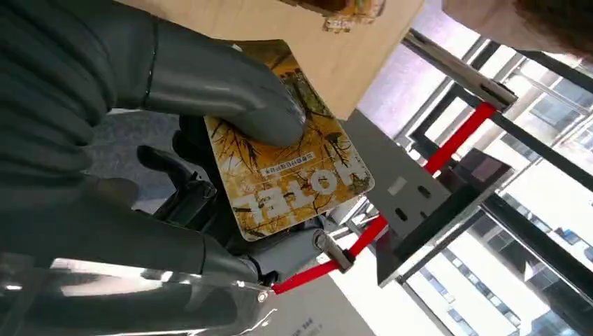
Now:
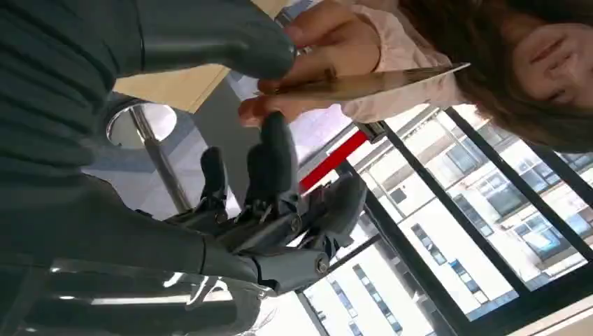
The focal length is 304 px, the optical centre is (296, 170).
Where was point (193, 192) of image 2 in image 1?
hidden
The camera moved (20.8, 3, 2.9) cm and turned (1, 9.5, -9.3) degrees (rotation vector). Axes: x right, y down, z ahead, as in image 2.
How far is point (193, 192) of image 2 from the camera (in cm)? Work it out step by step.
Same point in image 1: hidden, so can't triangulate
Depth by eye ≈ 242.8 cm
